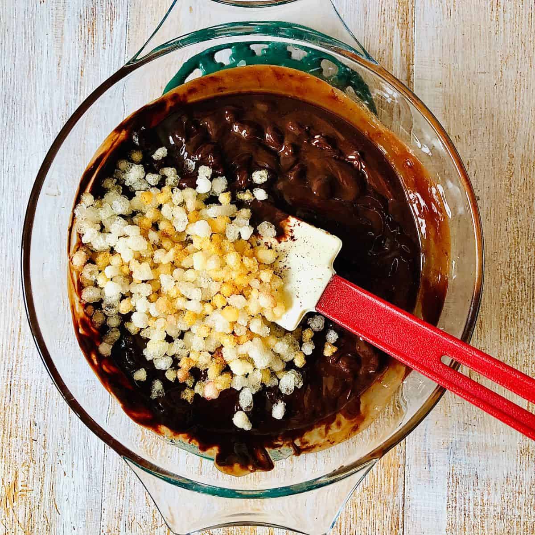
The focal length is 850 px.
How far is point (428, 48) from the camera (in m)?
0.457
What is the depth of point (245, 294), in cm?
41.4
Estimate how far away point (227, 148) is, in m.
0.426
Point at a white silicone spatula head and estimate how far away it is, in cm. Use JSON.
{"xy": [304, 267], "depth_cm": 41.6}
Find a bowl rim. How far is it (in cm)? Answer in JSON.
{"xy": [181, 479], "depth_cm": 42.5}
